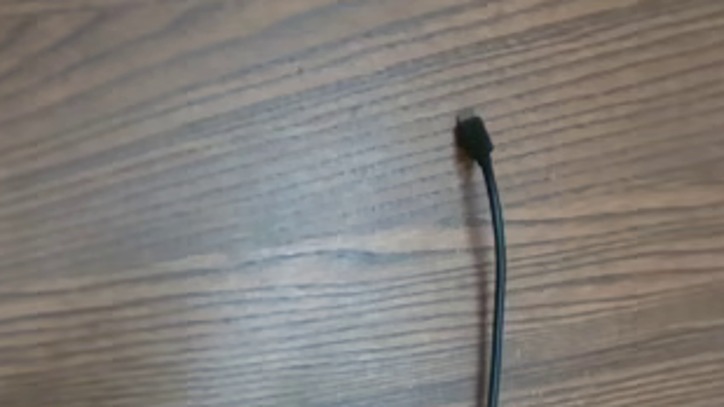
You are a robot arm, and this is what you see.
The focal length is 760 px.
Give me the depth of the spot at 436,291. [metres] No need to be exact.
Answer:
Approximately 0.35 metres.
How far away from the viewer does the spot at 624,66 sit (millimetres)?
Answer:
Close to 400 millimetres.
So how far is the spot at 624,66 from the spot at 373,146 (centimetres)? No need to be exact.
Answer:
That's roughly 14 centimetres.
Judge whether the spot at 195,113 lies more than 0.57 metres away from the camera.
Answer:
No
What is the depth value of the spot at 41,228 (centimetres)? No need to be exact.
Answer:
Roughly 32 centimetres.
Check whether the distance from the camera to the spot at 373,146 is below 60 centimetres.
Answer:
Yes
